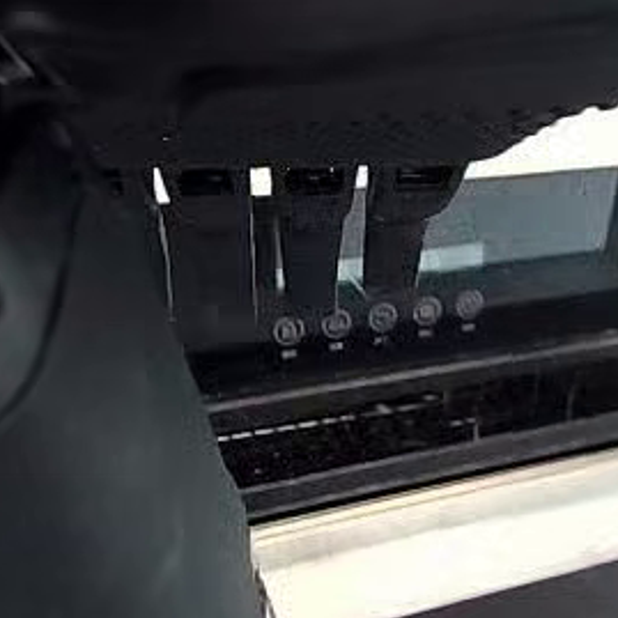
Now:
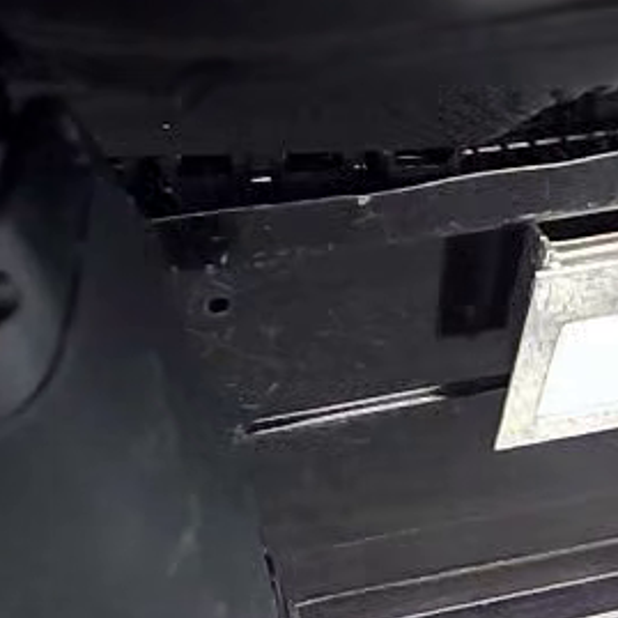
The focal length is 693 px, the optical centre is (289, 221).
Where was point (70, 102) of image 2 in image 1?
on the gripper
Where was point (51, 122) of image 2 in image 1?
on the gripper
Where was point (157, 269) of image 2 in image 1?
on the gripper
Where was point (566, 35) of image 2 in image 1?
on the gripper
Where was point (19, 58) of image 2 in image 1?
on the gripper
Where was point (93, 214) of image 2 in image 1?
on the gripper
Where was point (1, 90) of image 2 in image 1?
on the gripper
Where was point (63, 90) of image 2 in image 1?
on the gripper
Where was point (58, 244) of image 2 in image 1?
on the gripper
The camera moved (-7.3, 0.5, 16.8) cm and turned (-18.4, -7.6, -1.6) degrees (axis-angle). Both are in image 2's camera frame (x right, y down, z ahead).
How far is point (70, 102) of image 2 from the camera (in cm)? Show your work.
Same point in image 1: it moves with the camera, so can't triangulate
Depth by eye: about 6.9 cm
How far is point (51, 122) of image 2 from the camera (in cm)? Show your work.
Same point in image 1: it moves with the camera, so can't triangulate
Depth by eye: about 6.1 cm
